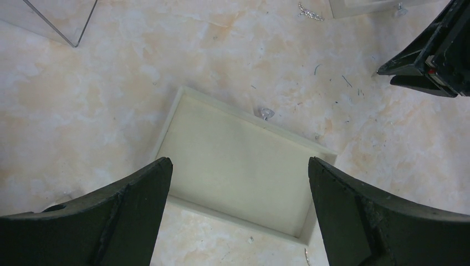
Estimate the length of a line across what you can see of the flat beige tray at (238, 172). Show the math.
Actual span ~ 13.1 cm
Edges: (221, 212), (259, 118)
Apparent span = sqrt((259 - 221)**2 + (212 - 118)**2) = 101 px
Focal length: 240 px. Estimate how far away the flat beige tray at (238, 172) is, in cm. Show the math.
Distance from the camera = focal length * actual span / apparent span = 240 * 13.1 / 101 = 31.1 cm
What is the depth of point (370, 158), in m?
0.37
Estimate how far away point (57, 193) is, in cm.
26.6
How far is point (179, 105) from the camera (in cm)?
30.2
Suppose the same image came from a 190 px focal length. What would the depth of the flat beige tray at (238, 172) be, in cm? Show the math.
Distance from the camera = focal length * actual span / apparent span = 190 * 13.1 / 101 = 24.6 cm
